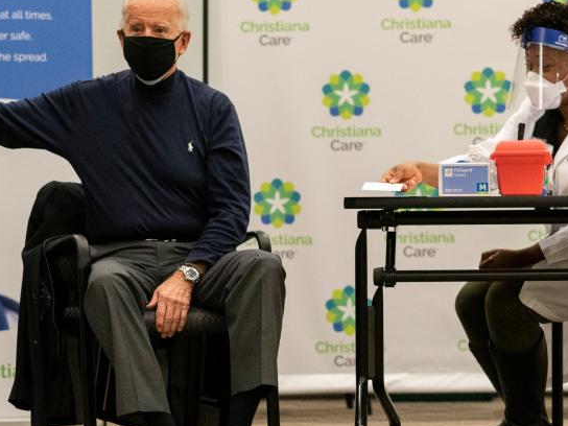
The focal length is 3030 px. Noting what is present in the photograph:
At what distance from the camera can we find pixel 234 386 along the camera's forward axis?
705 centimetres

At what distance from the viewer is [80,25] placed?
9.23 m

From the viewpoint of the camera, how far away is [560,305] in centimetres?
773

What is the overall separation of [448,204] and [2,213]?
271 centimetres

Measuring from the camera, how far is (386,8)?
35.3ft

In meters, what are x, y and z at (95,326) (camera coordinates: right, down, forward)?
(-0.44, 0.26, 7.03)

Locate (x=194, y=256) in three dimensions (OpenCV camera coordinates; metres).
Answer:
(-0.21, 0.10, 7.26)

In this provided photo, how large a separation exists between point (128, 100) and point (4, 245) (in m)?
1.61

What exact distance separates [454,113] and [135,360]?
400cm

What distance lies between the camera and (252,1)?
1068 centimetres

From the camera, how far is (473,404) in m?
11.3

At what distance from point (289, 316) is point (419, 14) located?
1.17m

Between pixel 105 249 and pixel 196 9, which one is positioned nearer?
pixel 105 249

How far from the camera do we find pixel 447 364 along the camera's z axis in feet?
35.4

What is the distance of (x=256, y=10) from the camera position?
1067cm

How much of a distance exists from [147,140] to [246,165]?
10.3 inches

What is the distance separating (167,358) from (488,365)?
1.18m

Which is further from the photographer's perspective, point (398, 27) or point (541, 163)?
point (398, 27)

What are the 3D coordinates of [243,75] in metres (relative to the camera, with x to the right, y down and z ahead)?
(-0.14, -0.48, 10.69)

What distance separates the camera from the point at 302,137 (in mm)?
10696
